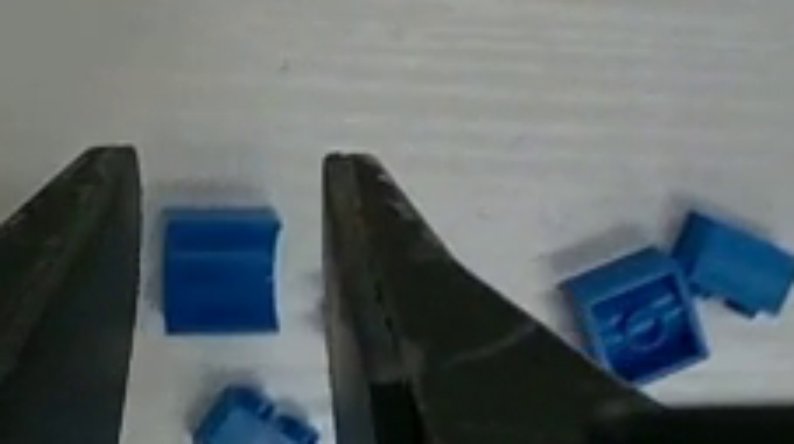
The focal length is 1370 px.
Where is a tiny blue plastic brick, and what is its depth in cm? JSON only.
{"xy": [250, 438], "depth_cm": 19.0}
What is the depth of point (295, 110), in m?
0.193
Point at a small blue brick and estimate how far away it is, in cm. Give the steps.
Pixel: (631, 305)
Edges: (616, 263), (662, 377)
Span in the image = √((662 - 616)² + (377 - 263)²) = 123 px
True span ≈ 1.8 cm
Depth = focal length · true span / span in the image = 1370 · 1.8 / 123 = 20.0 cm
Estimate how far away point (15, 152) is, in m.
0.187
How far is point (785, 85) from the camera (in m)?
0.203
